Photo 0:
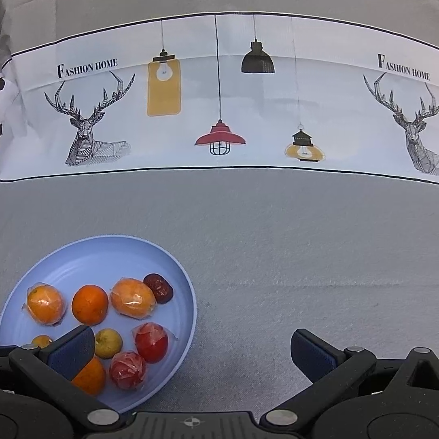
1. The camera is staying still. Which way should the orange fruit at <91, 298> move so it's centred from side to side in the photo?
Right.
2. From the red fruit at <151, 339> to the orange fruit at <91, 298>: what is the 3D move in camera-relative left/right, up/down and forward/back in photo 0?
5.8 centimeters to the left, 2.8 centimeters up, 2.3 centimeters forward.
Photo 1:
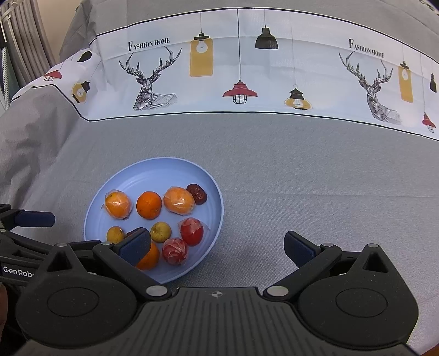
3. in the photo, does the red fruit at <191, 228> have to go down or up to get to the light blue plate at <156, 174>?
Up.
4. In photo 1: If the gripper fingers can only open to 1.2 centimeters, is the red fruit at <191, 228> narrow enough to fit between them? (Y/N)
N.
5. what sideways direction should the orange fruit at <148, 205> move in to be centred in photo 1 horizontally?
Right.
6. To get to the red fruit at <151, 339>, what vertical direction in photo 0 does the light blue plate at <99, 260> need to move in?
Down.
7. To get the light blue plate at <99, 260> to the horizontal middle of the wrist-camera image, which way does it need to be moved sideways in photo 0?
Right.
